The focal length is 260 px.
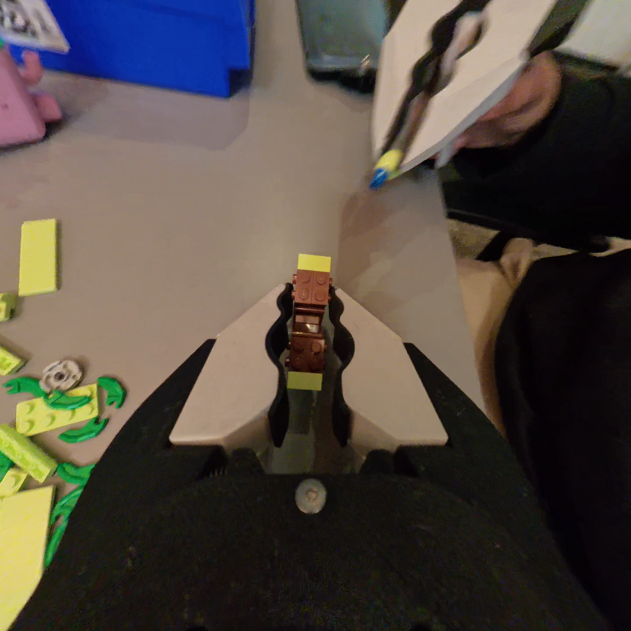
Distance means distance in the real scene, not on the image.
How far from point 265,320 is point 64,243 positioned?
0.151 m

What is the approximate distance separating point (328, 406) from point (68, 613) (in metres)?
0.125

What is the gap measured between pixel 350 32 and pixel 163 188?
27.2cm

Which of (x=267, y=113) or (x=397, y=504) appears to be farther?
(x=267, y=113)

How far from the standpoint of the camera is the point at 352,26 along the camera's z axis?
0.938 feet

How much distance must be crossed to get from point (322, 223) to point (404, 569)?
19.5 cm

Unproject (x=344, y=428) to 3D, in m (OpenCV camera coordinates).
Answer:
(0.009, 0.033, 0.078)

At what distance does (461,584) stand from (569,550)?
0.538 feet

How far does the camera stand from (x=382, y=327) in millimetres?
102

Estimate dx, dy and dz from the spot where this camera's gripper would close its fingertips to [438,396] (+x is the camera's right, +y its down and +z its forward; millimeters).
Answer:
(35, 37, -78)

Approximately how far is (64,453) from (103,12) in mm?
272

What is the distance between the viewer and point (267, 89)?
0.807 ft

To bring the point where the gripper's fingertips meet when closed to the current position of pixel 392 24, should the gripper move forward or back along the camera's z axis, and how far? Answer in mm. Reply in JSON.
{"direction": "back", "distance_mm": 24}

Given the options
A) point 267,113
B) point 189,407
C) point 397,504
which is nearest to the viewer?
point 397,504

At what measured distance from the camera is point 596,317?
0.159 meters

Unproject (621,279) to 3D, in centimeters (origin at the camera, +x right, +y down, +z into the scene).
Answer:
(20.0, -2.3, 17.3)

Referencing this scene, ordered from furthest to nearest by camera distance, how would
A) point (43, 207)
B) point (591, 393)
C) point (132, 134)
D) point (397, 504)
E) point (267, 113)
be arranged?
point (267, 113)
point (132, 134)
point (43, 207)
point (591, 393)
point (397, 504)

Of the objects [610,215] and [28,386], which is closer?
[28,386]

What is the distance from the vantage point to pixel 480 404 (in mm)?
170

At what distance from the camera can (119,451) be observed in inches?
2.40

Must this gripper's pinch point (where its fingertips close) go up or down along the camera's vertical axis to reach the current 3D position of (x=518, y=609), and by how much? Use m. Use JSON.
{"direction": "down", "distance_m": 0.057}

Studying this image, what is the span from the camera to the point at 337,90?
0.868ft

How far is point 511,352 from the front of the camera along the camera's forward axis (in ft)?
0.642

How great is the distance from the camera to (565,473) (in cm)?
14.0

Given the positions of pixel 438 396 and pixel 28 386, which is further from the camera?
pixel 28 386

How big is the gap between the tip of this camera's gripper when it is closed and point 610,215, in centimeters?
29.2

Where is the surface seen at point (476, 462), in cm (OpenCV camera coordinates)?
(3.6, 3.3, 6.0)
